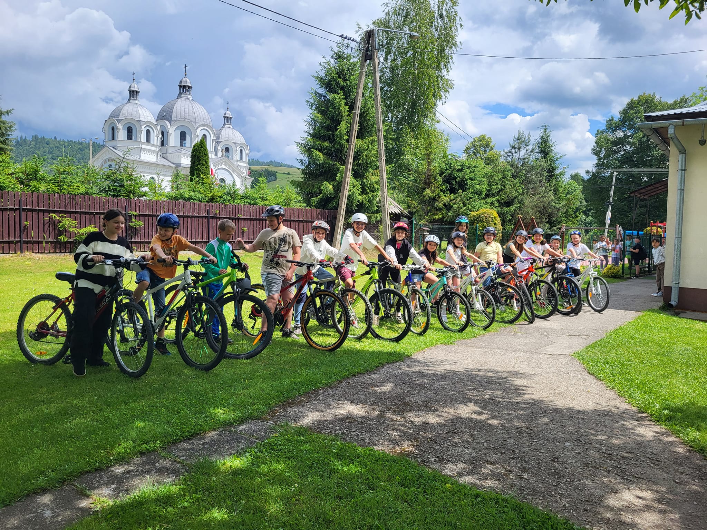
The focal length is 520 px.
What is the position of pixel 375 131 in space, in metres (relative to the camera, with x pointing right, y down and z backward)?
(1.25, -7.76, -29.98)

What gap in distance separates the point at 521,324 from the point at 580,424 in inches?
213

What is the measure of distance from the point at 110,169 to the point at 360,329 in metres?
17.9

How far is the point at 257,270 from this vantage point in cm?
1745

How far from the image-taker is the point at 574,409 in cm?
488

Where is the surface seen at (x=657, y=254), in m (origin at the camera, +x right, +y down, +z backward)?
(9.30, -0.31, -15.80)

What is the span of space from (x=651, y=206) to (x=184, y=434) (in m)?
52.1

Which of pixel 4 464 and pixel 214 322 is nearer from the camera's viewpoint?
pixel 4 464

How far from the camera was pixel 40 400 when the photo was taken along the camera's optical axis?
4605 mm

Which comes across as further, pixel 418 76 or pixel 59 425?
pixel 418 76

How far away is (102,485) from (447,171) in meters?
33.6

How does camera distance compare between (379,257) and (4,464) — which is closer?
(4,464)

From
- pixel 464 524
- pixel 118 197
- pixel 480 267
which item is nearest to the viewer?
pixel 464 524

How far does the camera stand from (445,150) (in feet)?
165

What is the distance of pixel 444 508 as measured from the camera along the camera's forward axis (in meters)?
2.96

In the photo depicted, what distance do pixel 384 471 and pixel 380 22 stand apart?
33.9 m

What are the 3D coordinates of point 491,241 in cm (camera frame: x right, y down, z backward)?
(283, -48, -1062)

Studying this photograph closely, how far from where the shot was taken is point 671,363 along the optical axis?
6598 mm

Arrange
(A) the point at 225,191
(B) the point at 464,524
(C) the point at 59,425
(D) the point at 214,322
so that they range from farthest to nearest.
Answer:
(A) the point at 225,191
(D) the point at 214,322
(C) the point at 59,425
(B) the point at 464,524

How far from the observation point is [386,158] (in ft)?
118

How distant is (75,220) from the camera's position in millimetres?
18562

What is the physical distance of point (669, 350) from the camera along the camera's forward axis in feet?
24.4

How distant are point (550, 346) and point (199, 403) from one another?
534 centimetres
